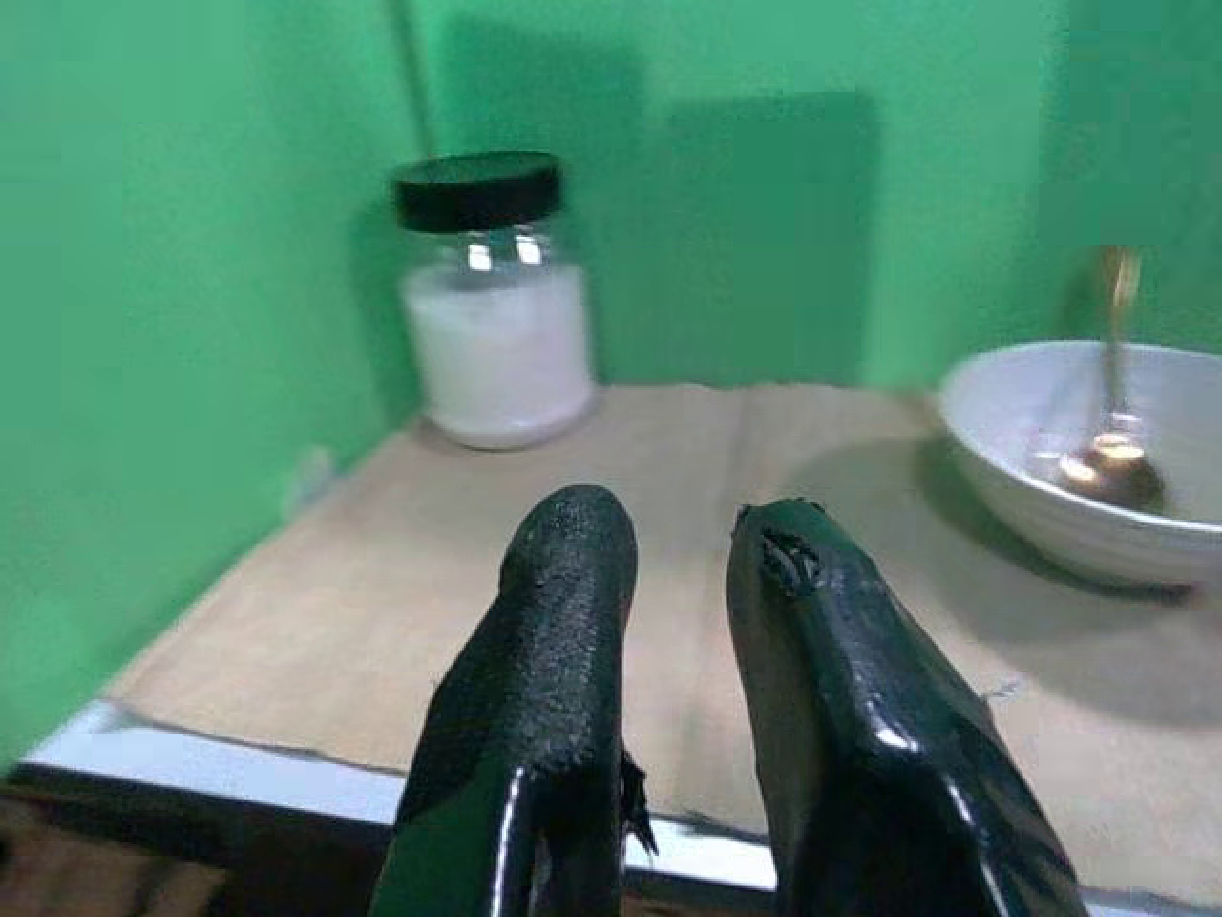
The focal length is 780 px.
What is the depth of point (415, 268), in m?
0.445
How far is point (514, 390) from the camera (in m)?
0.453
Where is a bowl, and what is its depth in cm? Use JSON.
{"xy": [1089, 449], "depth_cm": 37.3}
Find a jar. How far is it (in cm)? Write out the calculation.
Pixel: (491, 306)
Edge pixels: (405, 310), (585, 290)
Size in the image = sqrt((585 - 405)^2 + (310 - 290)^2) = 181 px
Real size: about 10.5 cm
Depth = focal length * real size / size in the image = 780 * 10.5 / 181 = 45.2 cm
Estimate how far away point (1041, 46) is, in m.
0.394
